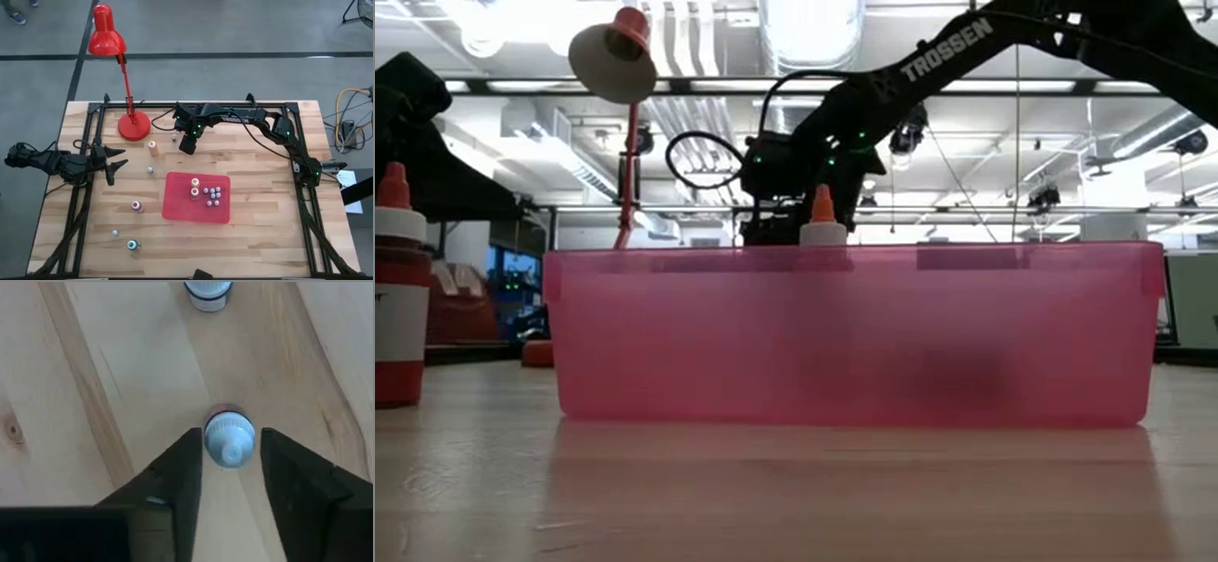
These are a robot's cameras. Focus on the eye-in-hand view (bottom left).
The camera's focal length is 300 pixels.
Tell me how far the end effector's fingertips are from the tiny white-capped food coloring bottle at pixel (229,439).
~12 mm.
